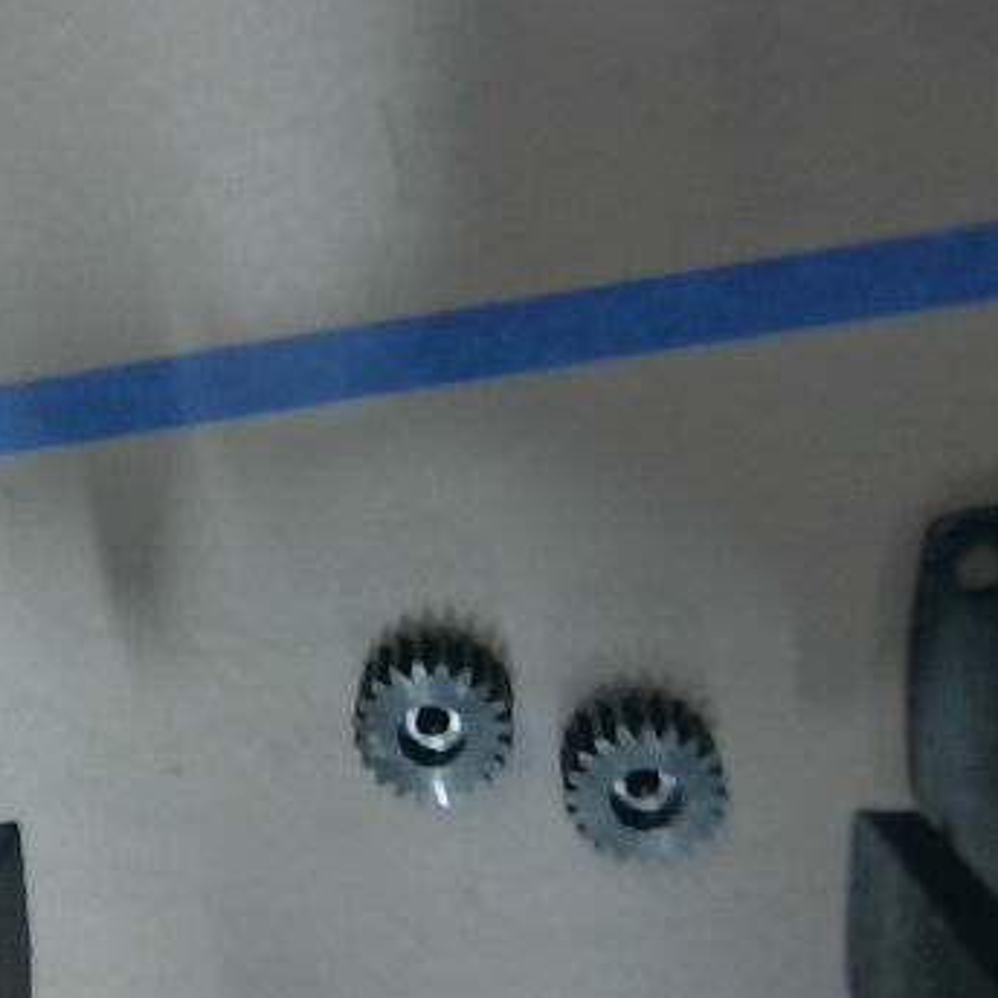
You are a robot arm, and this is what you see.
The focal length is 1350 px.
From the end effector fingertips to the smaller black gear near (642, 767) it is 5.3 cm.
